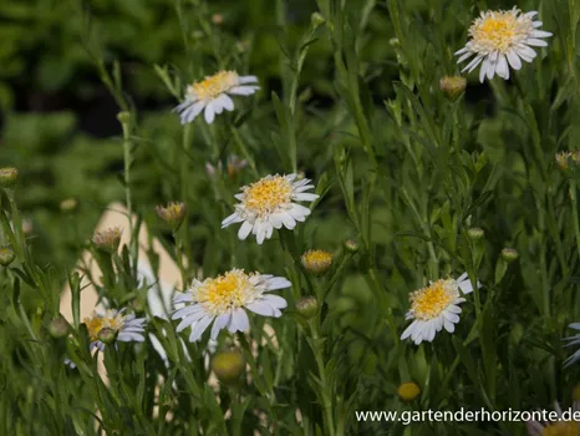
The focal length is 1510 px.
the white daisy flower near (229, 302) length:
3.1 centimetres.
the yellow disc floret near (224, 292) tip-to-tip length:
1.5 centimetres.
approx. length of the yellow flower center near (499, 30):
1.7 centimetres.
the yellow disc floret near (224, 292) depth estimate:
38.8 centimetres.
camera-to-white daisy flower near (229, 302) distance:
38.6 centimetres.
true distance the yellow disc floret near (224, 292) to the white daisy flower near (229, 302):
0.3 centimetres.
